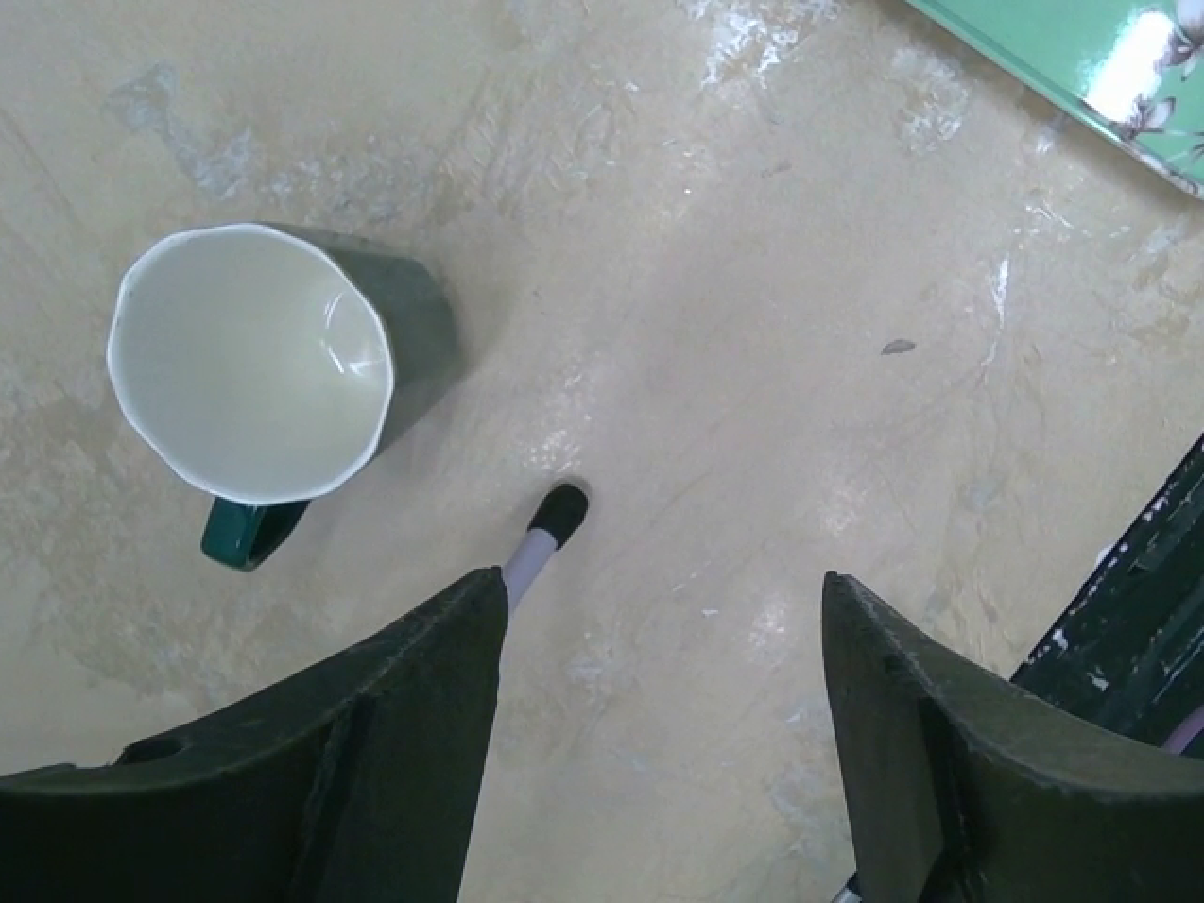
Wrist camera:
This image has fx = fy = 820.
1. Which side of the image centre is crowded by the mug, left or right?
left
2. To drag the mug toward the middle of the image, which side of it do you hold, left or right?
right
